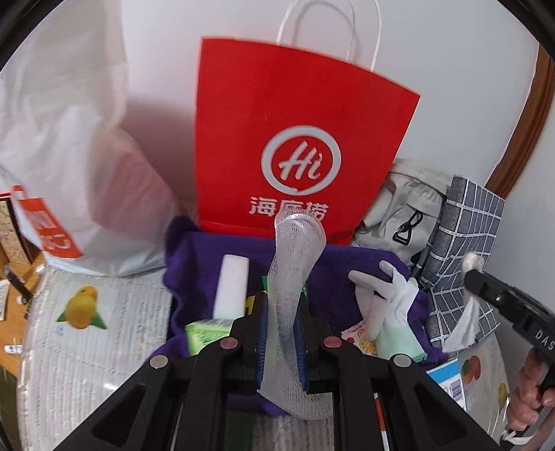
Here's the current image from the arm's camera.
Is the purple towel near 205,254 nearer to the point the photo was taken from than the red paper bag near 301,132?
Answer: no
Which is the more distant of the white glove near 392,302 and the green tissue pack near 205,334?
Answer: The white glove is the more distant one.
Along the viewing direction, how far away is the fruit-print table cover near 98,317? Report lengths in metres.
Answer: About 0.203 m.
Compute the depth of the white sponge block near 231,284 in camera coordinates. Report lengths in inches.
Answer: Roughly 8.9 in.
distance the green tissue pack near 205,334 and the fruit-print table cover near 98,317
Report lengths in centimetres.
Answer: ~16.2 cm
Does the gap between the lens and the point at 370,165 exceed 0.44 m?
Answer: no
